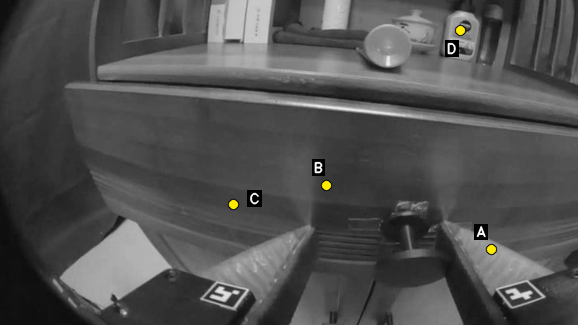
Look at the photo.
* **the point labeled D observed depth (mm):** 321
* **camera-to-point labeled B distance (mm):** 136
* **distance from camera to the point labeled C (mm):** 164
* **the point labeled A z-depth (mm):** 90
